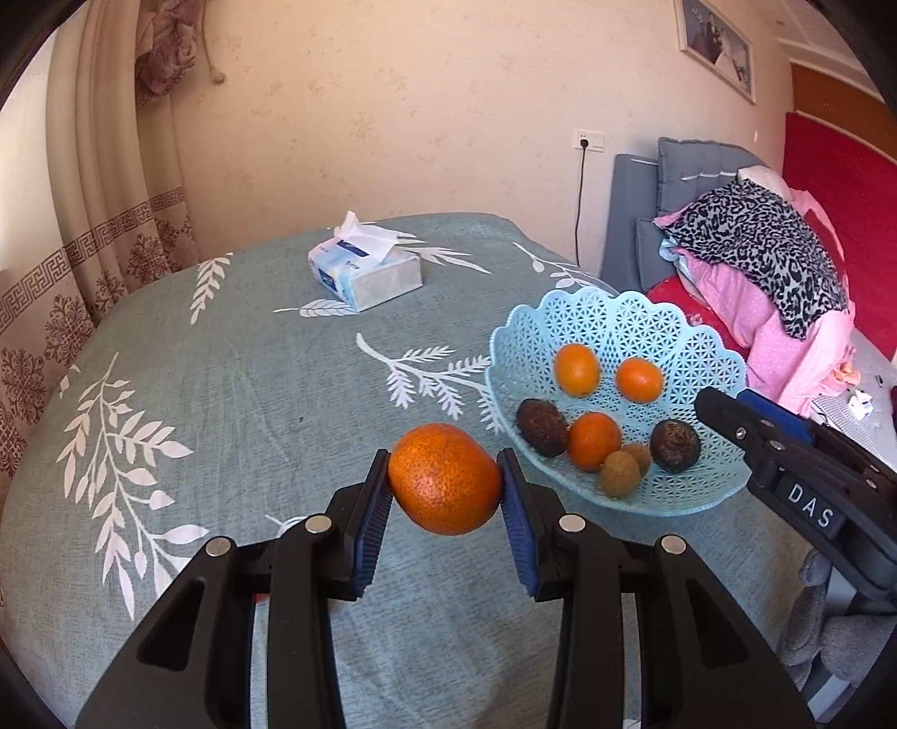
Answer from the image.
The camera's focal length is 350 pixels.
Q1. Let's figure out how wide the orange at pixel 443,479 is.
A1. I'd say 38 mm.

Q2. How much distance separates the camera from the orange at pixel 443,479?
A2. It's 96 mm away.

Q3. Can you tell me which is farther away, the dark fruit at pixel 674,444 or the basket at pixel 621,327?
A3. The basket, by depth.

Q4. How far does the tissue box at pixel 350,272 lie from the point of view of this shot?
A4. The camera is 342 mm from the tissue box at pixel 350,272.

